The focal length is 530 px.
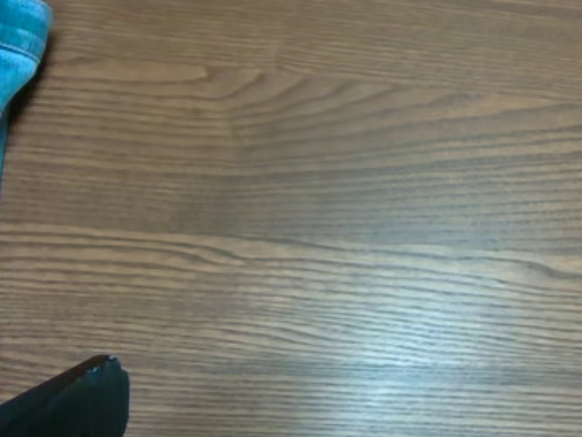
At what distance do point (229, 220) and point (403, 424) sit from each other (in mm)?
157

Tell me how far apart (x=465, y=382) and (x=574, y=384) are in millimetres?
67

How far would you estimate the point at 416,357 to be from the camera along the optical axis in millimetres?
299

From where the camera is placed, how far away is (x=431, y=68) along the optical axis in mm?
371

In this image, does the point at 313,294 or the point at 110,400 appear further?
the point at 313,294

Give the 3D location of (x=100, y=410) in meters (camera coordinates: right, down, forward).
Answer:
(-0.031, 0.032, 0.094)

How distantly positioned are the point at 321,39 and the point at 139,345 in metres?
0.238

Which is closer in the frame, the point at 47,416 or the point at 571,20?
the point at 47,416

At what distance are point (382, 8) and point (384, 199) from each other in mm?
159

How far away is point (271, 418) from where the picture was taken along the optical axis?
0.956 feet

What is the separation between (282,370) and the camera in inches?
11.81

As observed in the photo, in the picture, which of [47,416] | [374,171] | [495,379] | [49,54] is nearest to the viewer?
[47,416]

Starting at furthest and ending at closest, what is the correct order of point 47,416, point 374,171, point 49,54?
point 49,54 > point 374,171 > point 47,416

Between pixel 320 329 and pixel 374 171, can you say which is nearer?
pixel 320 329

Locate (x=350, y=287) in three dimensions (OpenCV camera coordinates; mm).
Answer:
(37, 42, 315)

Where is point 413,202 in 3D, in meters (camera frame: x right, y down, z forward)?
(0.080, -0.010, 0.334)

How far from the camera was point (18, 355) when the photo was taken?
309 millimetres

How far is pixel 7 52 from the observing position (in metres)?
0.340

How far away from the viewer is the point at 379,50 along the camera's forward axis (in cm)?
37.7

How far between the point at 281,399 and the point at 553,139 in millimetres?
252

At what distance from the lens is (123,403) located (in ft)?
0.340

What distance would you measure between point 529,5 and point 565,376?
287 mm

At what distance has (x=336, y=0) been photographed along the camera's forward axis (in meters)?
0.394
